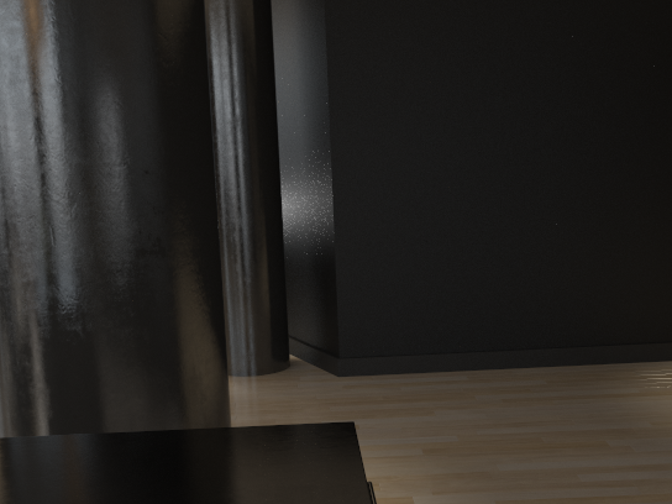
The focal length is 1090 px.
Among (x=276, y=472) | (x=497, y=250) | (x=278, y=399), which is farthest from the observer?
(x=497, y=250)

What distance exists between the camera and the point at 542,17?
7041 mm

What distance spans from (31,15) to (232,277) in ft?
13.9

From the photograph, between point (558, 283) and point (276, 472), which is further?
point (558, 283)

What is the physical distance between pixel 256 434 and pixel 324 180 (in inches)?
197

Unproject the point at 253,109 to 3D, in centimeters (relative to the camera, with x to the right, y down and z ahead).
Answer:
(-54, -93, 718)

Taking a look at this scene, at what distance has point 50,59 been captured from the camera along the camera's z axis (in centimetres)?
317

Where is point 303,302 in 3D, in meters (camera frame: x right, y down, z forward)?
(-0.23, 0.36, 7.74)

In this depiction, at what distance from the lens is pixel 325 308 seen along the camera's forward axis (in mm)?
7392

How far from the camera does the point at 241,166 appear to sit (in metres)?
7.19

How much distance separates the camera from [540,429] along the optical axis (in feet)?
19.4

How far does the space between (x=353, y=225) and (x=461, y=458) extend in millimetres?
2150

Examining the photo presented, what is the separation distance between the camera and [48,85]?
3171mm

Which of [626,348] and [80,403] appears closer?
[80,403]

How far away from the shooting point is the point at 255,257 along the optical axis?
23.9 feet

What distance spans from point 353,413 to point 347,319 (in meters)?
1.00

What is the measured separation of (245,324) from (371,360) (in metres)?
0.88

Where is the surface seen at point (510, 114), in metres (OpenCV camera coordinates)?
(1.10, -0.87, 7.11)

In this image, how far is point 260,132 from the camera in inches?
284

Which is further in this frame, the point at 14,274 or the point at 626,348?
the point at 626,348

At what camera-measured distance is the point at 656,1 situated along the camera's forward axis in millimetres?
7062

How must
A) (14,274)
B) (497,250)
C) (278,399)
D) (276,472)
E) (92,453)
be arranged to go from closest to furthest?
(276,472), (92,453), (14,274), (278,399), (497,250)

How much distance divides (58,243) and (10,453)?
112cm
